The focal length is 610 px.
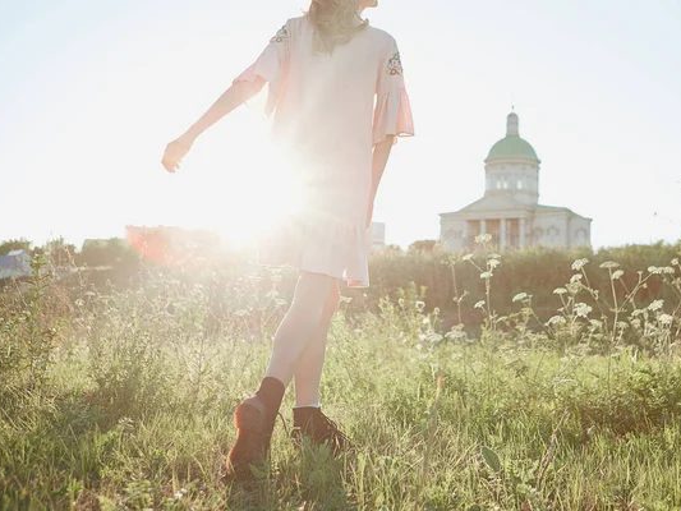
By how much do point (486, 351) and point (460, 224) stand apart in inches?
2307

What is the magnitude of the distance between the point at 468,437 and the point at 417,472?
59 centimetres

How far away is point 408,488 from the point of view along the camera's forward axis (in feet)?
7.03

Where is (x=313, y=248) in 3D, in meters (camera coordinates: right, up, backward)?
(-0.11, 0.03, -2.42)

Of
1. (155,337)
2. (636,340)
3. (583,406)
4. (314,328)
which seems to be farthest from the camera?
(636,340)

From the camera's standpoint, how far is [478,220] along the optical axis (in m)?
61.6

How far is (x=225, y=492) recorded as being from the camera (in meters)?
2.10

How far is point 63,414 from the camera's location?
2.79m

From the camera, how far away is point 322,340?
2.69m

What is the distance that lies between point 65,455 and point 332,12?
2.04 meters

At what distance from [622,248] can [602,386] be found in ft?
35.3

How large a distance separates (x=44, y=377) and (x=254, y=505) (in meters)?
1.78

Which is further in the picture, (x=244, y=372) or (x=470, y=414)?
(x=244, y=372)

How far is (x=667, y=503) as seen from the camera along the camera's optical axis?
2098mm

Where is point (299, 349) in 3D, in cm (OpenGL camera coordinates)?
(-16, -37, -242)

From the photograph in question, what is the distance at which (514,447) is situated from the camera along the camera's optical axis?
8.74 ft

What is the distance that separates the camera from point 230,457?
2243 millimetres

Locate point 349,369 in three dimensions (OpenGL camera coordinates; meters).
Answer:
(0.06, -0.77, -4.14)

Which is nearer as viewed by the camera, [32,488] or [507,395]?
[32,488]

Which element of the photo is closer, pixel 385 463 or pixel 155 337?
pixel 385 463

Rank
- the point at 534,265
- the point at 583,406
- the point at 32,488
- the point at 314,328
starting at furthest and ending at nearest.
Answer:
the point at 534,265
the point at 583,406
the point at 314,328
the point at 32,488

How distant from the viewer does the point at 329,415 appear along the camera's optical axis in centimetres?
318

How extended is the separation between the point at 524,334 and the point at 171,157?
3.04 meters
